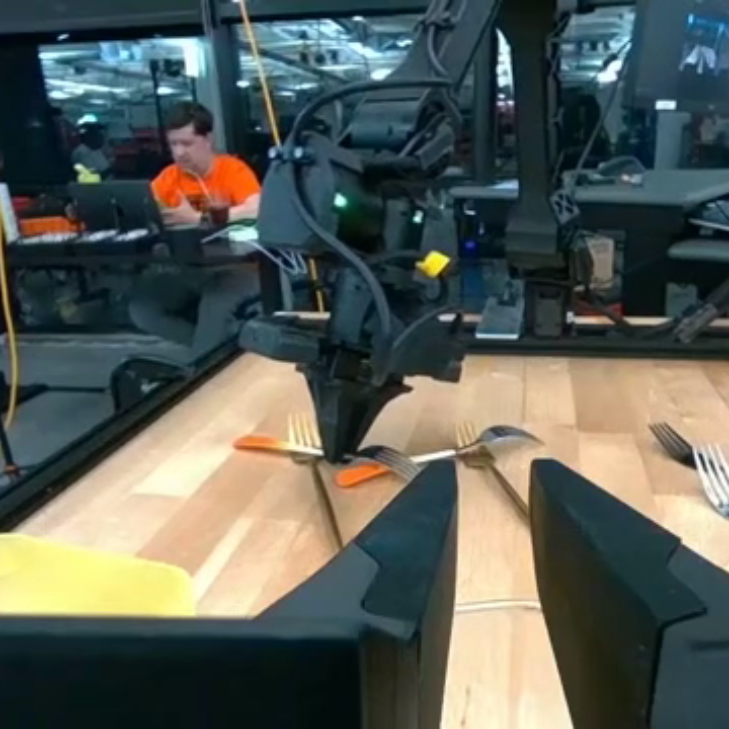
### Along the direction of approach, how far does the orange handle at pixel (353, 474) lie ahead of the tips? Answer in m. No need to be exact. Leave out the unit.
0.34

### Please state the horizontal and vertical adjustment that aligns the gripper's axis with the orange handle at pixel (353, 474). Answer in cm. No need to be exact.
left by 7; down by 19

